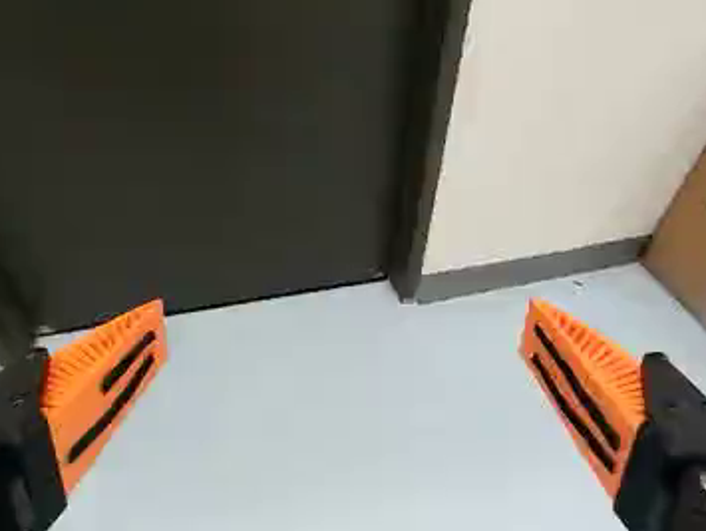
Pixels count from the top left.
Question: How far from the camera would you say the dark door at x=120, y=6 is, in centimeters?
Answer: 66.5 cm

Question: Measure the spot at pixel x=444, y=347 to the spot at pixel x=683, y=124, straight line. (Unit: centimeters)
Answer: 72.0 cm

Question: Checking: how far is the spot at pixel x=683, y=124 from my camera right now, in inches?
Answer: 40.6 in

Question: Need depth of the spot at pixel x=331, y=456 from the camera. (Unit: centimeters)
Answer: 94.2 cm

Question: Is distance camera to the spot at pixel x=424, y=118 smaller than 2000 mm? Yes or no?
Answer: yes

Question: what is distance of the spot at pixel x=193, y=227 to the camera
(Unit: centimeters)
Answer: 100.0 cm

